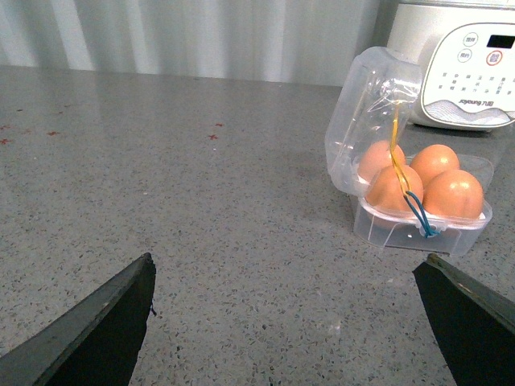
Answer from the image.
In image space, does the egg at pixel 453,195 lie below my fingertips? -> No.
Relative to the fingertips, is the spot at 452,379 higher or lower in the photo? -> In the photo, the spot at 452,379 appears lower than the fingertips.
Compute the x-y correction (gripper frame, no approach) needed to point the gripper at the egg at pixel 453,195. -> Go 13.7 centimetres right and 4.7 centimetres down.
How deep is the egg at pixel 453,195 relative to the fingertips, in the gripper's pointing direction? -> The egg at pixel 453,195 is 12.7 centimetres ahead.
